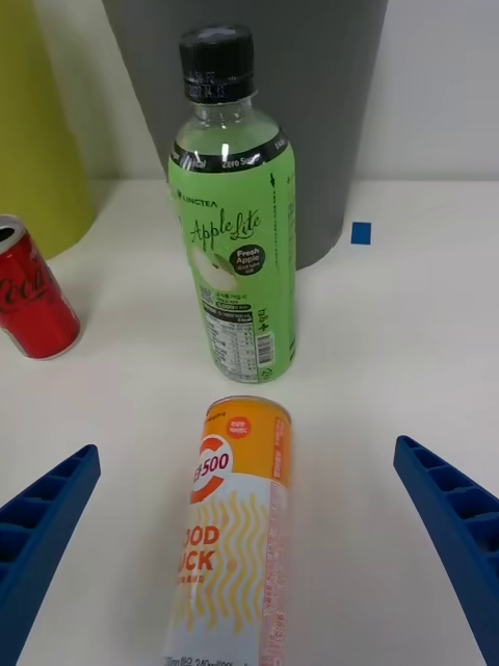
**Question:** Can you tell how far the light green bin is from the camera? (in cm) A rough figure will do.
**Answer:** That's 35 centimetres.

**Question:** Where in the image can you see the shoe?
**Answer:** I don't see a shoe.

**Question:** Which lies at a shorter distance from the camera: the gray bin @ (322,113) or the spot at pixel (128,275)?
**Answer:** It looks like the gray bin @ (322,113) is nearer.

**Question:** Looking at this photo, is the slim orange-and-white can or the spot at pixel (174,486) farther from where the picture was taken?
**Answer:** The spot at pixel (174,486) is farther.

